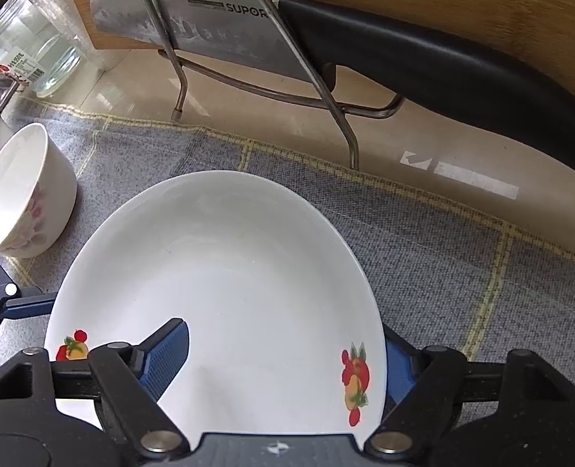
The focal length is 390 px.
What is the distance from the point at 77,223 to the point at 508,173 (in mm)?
282

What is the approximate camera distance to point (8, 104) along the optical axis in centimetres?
43.8

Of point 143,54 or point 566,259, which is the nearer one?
point 566,259

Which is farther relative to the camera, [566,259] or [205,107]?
[205,107]

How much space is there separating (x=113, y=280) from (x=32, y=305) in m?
0.055

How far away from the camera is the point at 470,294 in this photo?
0.501ft

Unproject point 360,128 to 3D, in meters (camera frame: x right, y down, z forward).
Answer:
(0.039, -0.056, 0.203)

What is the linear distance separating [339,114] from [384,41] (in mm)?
50

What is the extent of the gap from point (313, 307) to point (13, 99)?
0.544 metres

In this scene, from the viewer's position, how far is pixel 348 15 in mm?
120

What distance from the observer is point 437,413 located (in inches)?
2.54

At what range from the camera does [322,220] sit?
0.447 ft

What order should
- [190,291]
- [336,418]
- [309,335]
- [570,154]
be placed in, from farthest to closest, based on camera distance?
[190,291], [309,335], [336,418], [570,154]

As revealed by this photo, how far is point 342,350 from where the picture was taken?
133mm

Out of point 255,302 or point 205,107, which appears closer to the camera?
point 255,302

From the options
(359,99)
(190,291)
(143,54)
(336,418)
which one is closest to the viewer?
(336,418)

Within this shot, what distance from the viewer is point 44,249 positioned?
24.9 cm

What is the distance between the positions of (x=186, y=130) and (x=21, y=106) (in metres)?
0.326

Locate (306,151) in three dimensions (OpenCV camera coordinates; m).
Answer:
(0.011, -0.045, 0.209)

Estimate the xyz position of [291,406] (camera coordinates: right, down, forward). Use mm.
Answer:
(2, 66, 139)

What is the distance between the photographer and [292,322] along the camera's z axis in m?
0.151

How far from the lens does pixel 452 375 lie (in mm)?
79

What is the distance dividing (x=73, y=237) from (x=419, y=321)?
23.9cm
